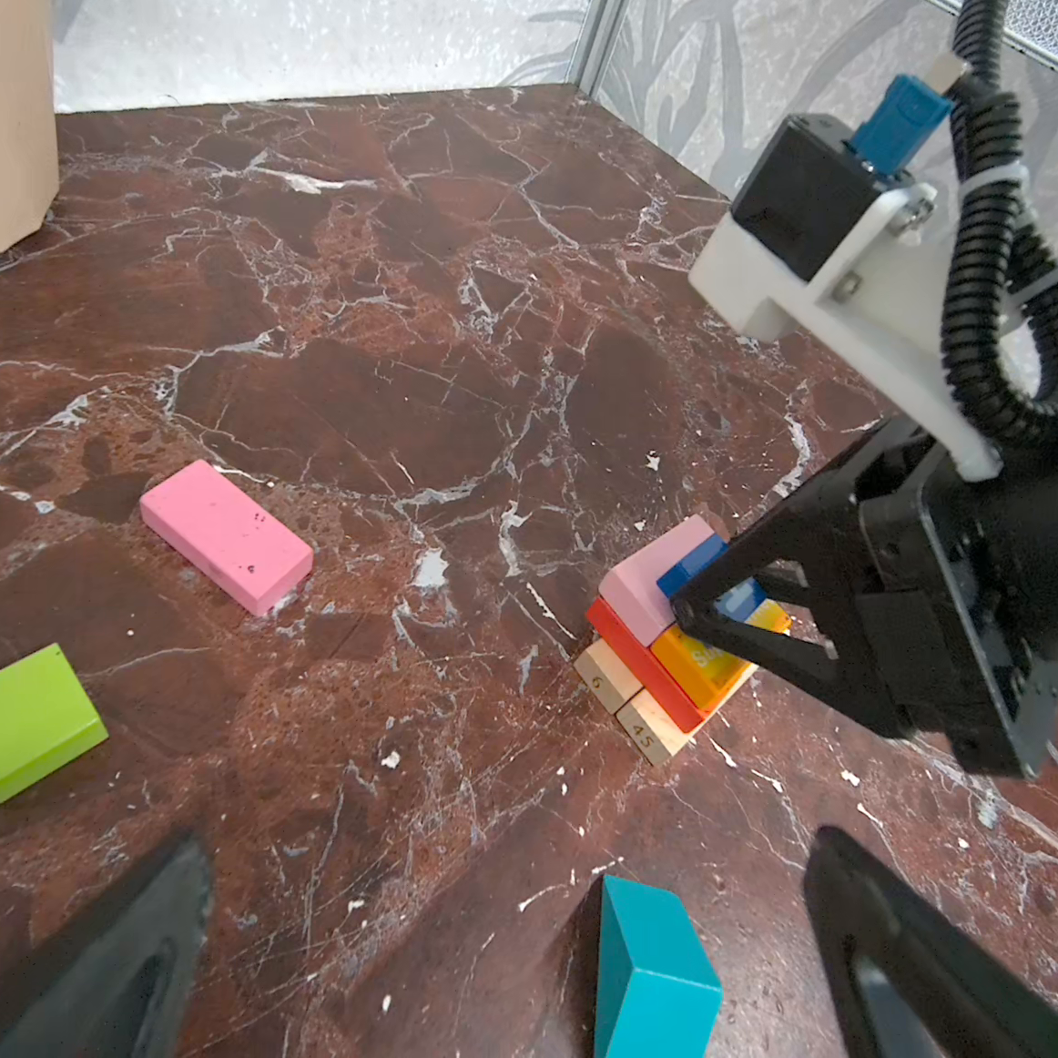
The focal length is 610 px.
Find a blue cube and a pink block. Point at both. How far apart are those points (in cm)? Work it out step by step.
Blue cube: pixel (661, 991), depth ≈ 17.8 cm
Pink block: pixel (199, 513), depth ≈ 23.5 cm
Offset in the image plane ≈ 20.9 cm
Depth offset = 23.5 − 17.8 = 5.7 cm
Distance = √(offset in the image plane² + depth offset²) = √(20.9² + 5.7²) = 21.7 cm
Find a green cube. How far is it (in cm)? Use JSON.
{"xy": [24, 718], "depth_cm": 17.9}
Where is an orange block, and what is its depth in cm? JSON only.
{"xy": [709, 673], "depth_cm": 22.8}
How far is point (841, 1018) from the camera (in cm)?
8.6
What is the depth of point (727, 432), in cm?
40.1
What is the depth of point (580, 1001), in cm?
19.4
